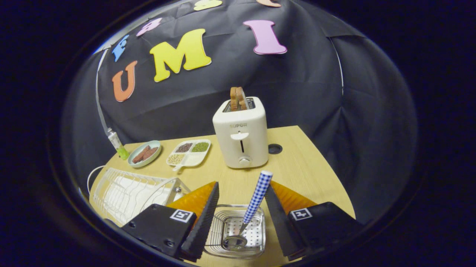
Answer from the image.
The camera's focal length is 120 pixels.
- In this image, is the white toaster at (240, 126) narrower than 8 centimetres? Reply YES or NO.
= NO
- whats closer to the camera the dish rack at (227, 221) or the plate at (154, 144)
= dish rack
